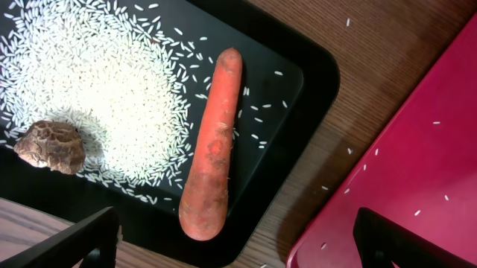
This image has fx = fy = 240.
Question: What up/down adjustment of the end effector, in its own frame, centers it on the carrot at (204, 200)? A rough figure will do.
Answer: It's 0.05 meters down.

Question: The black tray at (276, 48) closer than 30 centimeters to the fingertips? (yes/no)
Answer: yes

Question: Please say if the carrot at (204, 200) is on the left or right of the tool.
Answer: Easy: left.

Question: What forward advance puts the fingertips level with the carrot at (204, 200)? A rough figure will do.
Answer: Approximately 0.07 meters.

